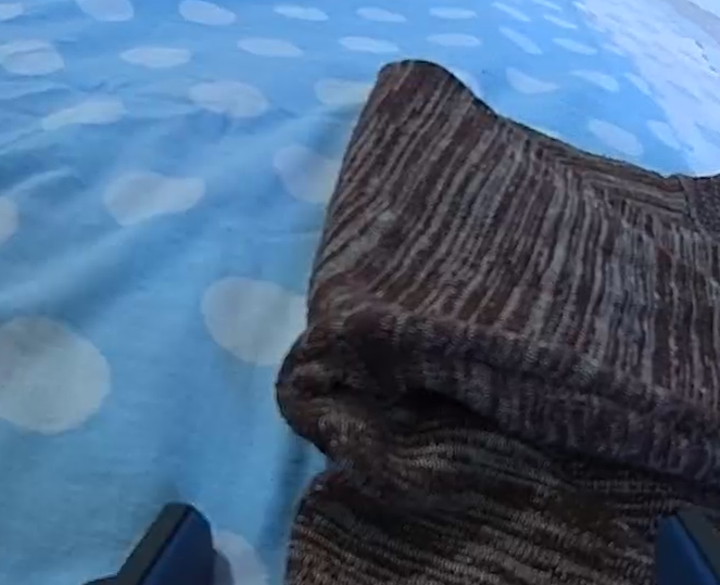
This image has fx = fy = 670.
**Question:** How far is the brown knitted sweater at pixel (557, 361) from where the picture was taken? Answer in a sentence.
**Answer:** Looking through the camera, the brown knitted sweater at pixel (557, 361) is about 12.4 centimetres away.

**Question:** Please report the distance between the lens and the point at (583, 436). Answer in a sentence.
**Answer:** By my estimate, the point at (583, 436) is 12.2 centimetres from the camera.

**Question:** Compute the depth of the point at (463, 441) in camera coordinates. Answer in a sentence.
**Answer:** The camera is separated from the point at (463, 441) by 12.2 centimetres.

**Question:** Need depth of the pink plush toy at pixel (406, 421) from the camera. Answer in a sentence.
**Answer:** No pink plush toy in view, so I can't say.

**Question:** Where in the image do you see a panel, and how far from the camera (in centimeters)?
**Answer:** I'd need a view that shows the panel, and this one doesn't.

